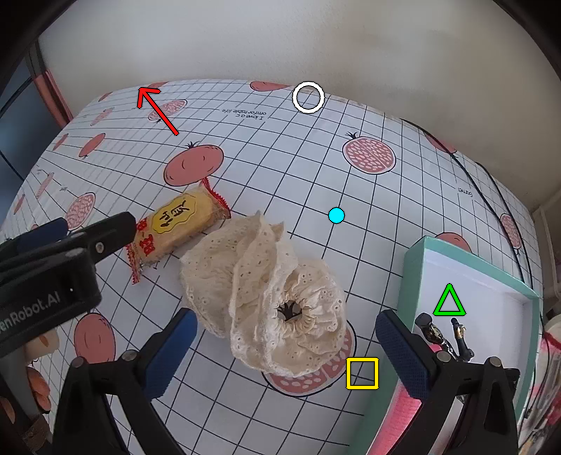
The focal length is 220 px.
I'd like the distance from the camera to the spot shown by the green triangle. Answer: Estimated at 14.2 cm.
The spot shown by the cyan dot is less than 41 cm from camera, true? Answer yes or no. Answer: yes
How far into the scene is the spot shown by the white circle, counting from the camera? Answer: I'd say 25.7 cm.
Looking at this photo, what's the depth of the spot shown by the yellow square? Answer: It's 12.8 cm away.
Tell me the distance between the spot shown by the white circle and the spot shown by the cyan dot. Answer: Straight line: 20.1 cm.
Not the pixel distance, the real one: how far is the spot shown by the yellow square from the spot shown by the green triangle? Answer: Just about 10.2 cm.
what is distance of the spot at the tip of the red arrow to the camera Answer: It's about 30.0 cm away.
